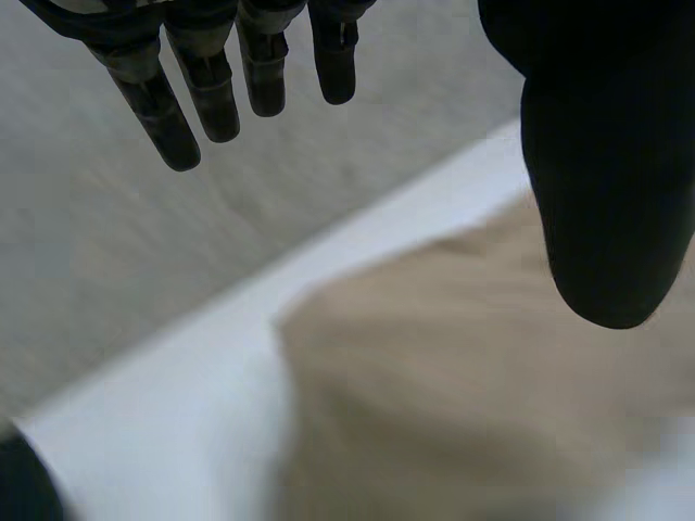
If you stretched a string from the spot at column 432, row 86 straight to the spot at column 130, row 219, how long would it be in inches? Just the number. 21.9
Guess how far the spot at column 432, row 86 is from the lens. Measure in inches. Just the number. 30.4
Range to the spot at column 129, row 339 in inches? Just the number. 22.5
Depth estimate for the spot at column 415, row 72, please. Measure in inches. Just the number. 29.5
Can you tell how far the spot at column 255, row 409 is from the camera in inches? Just the number. 13.0
How far is the spot at column 276, row 458 from where the picture was taken in inches? Just the number. 10.8
